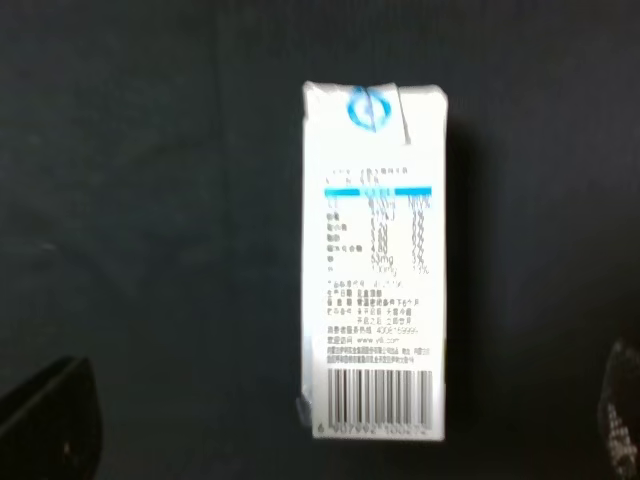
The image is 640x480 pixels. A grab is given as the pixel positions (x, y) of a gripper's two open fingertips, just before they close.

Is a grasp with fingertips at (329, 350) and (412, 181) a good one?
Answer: No

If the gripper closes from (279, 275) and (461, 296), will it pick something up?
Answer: Yes

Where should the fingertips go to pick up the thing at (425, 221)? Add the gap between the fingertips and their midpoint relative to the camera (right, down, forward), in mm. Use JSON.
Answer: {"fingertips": [[277, 251], [465, 253]], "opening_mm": 68, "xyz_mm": [17, 3, 222]}

